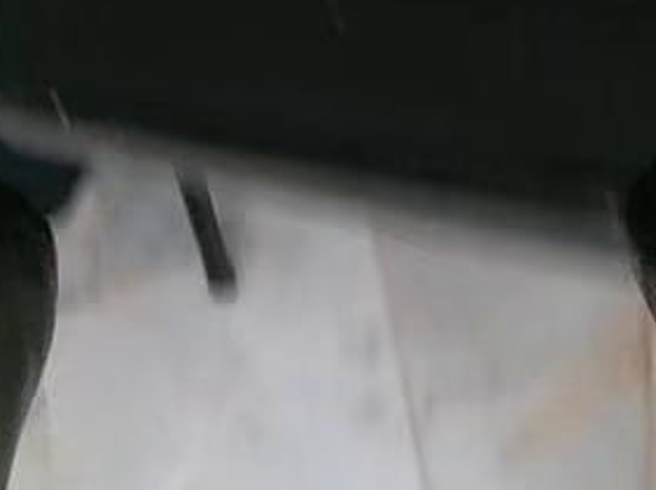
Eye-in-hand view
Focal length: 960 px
Between the surface at (x=374, y=185) and the surface at (x=225, y=92), what's the distance?
A) 12.1 cm
B) 44.8 cm
C) 6.3 cm
D) 23.3 cm
C) 6.3 cm
Estimate depth: the surface at (x=463, y=407).
A) 69.2 cm
B) 122.3 cm
C) 382.0 cm
D) 216.2 cm
A) 69.2 cm
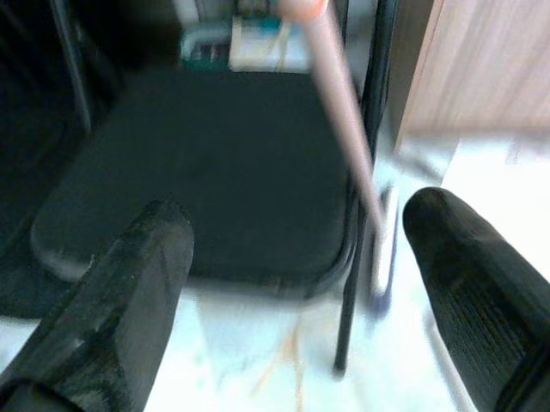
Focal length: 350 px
Between the surface at (x=270, y=241) and the surface at (x=528, y=297), what's the distance?
A) 16.8 cm
B) 58.4 cm
C) 31.3 cm
D) 9.0 cm
C) 31.3 cm
Estimate depth: the surface at (x=270, y=241).
A) 36.8 cm
B) 3.8 cm
C) 8.1 cm
D) 17.3 cm
A) 36.8 cm
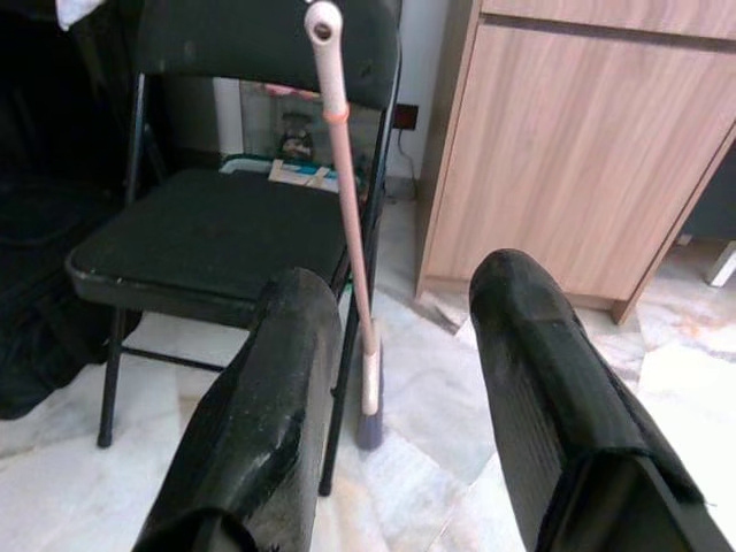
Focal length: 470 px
Between the surface at (x=413, y=299) and the surface at (x=627, y=204), what's the distance?
A) 89.9 cm
B) 34.0 cm
C) 146.4 cm
D) 55.3 cm
D) 55.3 cm
Estimate depth: the surface at (x=374, y=99).
A) 21.6 cm
B) 11.8 cm
C) 39.6 cm
D) 72.6 cm
D) 72.6 cm
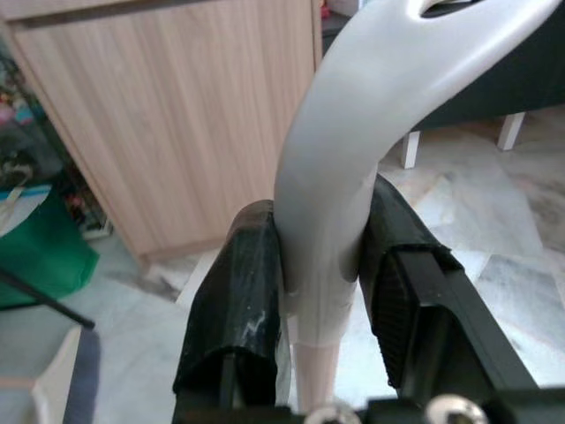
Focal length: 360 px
Between the surface at (x=184, y=33) and the surface at (x=182, y=299), what's the distance?
A) 35.7 cm
B) 66.0 cm
B) 66.0 cm
Estimate depth: the surface at (x=323, y=329).
A) 10.0 cm
B) 6.6 cm
A) 10.0 cm
